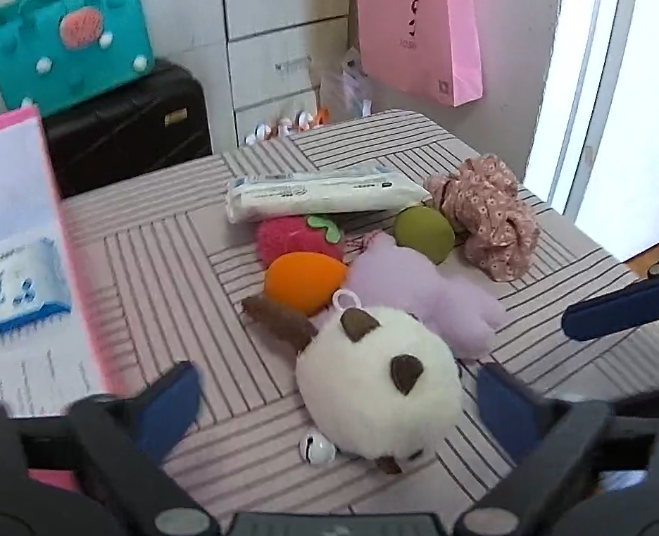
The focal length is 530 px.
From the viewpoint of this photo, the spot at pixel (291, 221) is 0.339 m away.
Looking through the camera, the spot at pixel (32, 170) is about 0.347 m away.
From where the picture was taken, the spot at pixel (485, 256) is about 0.352 m away.
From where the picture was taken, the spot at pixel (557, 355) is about 0.306 m away.
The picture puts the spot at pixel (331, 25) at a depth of 1.214 m.
